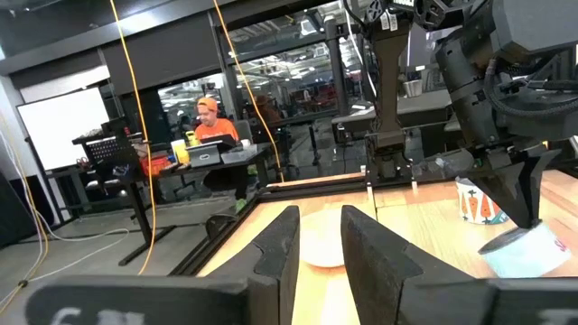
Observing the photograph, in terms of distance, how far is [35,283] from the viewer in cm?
271.5

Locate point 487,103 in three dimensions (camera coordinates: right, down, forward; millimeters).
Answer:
(190, -61, 281)

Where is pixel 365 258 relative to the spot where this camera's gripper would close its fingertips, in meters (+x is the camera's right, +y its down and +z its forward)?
(0.010, 0.006, -0.032)

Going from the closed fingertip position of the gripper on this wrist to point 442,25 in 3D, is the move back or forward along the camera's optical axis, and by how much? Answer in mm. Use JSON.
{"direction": "forward", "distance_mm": 178}

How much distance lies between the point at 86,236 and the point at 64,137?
48.88 inches

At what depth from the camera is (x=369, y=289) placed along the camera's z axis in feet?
0.25

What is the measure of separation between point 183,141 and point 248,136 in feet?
2.11

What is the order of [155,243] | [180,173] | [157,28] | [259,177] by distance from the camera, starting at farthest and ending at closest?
[157,28] → [155,243] → [259,177] → [180,173]

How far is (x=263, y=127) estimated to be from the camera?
348.0 cm

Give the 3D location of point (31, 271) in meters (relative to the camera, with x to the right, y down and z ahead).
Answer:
(-2.674, 1.085, 2.969)

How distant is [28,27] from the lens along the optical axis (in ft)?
11.73

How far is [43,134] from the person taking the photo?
3.47 meters

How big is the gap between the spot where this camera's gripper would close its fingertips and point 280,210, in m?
0.65

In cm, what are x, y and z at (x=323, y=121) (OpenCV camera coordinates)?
(38.6, -53.2, 352.6)

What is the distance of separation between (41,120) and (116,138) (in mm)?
2182

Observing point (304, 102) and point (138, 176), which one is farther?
point (304, 102)

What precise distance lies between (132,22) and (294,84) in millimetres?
2013

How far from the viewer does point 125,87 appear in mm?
3449

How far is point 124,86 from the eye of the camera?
3.45m

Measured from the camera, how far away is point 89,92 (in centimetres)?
332.0

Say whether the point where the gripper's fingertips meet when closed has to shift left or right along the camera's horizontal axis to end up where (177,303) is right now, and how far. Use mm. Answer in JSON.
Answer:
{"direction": "left", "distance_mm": 24}

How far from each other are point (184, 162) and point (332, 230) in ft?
6.38

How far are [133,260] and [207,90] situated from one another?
200.6 centimetres

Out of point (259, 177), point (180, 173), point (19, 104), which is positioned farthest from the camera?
point (19, 104)

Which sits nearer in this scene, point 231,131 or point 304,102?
point 231,131

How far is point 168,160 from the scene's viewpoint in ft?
7.69

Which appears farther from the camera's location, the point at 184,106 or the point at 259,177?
the point at 184,106
